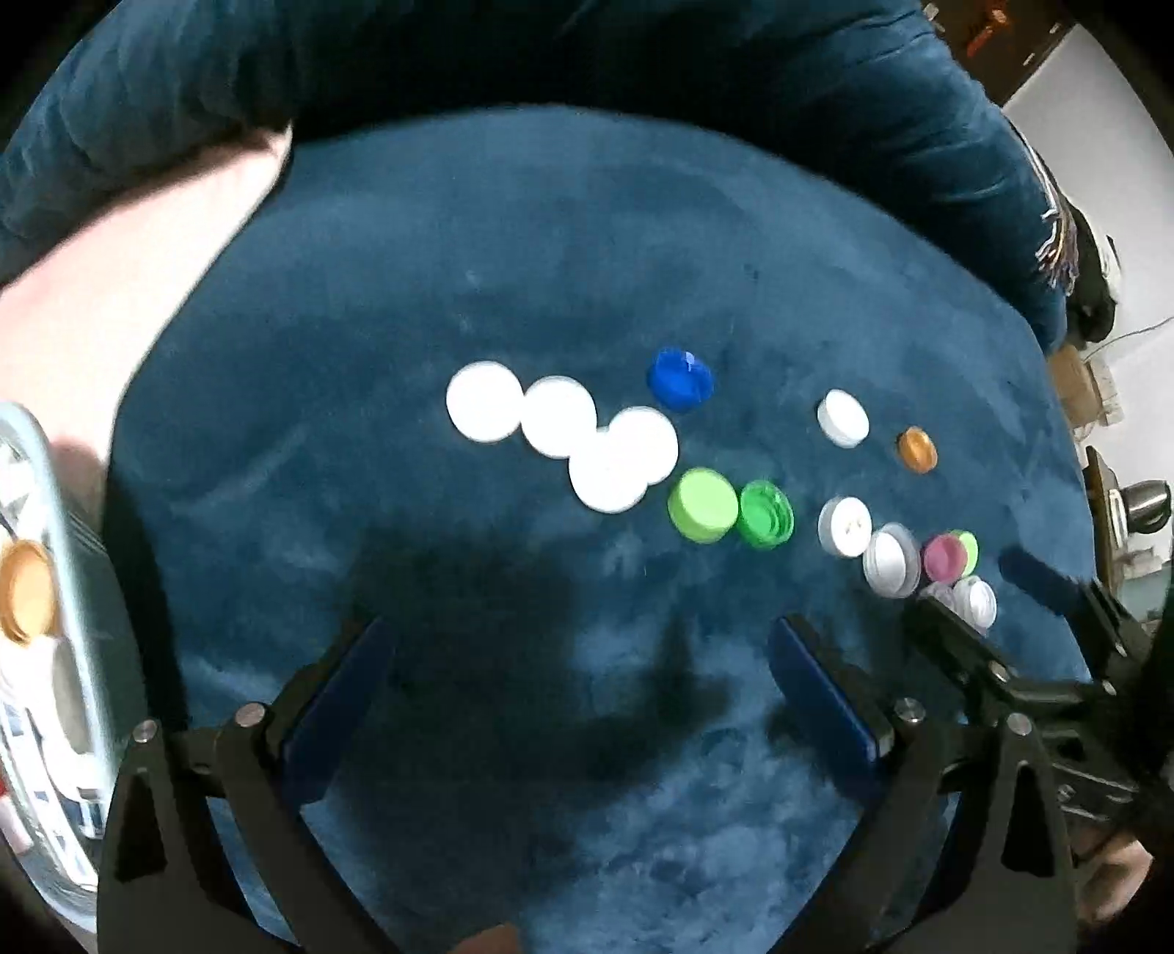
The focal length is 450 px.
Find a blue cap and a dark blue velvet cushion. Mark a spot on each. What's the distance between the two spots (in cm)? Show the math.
Blue cap: at (679, 376), depth ~ 20.5 cm
Dark blue velvet cushion: at (577, 756), depth ~ 15.5 cm
Offset across the image ~ 16.4 cm
Depth offset = 20.5 - 15.5 = 5.0 cm
Straight-line distance = sqrt(offset across the image**2 + depth offset**2) = sqrt(16.4**2 + 5.0**2) = 17.1 cm
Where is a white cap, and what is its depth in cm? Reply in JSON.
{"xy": [841, 415], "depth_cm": 22.8}
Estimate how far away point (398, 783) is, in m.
0.137
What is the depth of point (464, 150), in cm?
26.8
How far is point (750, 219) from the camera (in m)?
0.298
